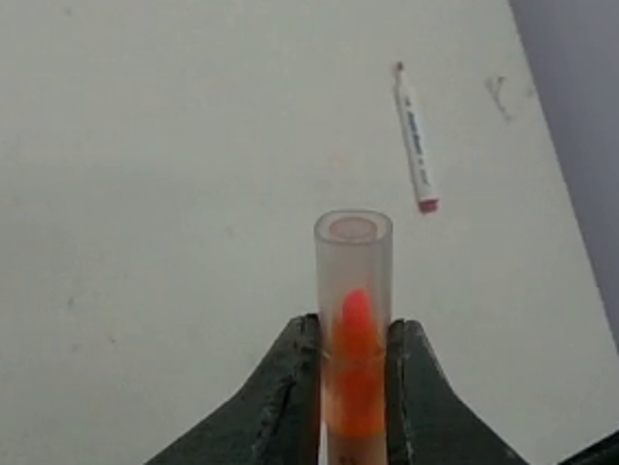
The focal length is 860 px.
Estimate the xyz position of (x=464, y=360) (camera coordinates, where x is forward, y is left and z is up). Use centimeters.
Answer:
(57.0, -10.4, -8.6)

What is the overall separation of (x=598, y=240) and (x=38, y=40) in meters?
0.610

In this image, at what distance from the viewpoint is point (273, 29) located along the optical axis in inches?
20.44

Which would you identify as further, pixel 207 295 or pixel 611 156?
pixel 611 156

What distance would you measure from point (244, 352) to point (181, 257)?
56mm

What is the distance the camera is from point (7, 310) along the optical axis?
0.342 meters

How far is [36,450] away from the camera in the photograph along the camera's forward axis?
1.098 feet

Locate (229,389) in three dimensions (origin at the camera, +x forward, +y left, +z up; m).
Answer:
(0.414, 0.036, -0.073)

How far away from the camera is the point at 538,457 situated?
1.996ft

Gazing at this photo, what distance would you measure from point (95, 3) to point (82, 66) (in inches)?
1.49

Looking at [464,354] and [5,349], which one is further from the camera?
[464,354]

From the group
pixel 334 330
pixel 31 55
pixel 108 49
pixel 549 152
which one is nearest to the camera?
pixel 334 330

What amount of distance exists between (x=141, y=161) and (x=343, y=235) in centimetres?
28.1

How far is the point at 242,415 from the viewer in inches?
3.99

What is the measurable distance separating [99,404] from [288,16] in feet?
0.913

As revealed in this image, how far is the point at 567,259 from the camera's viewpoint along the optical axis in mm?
746

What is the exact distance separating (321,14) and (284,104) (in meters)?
0.092

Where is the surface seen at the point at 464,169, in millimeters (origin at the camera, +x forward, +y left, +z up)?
(648, -119, 48)

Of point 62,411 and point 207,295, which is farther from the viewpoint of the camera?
point 207,295

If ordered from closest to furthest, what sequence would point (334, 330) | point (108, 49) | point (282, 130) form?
point (334, 330), point (108, 49), point (282, 130)

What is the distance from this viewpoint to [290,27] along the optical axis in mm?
532

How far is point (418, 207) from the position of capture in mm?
584

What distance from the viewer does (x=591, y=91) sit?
0.830 metres
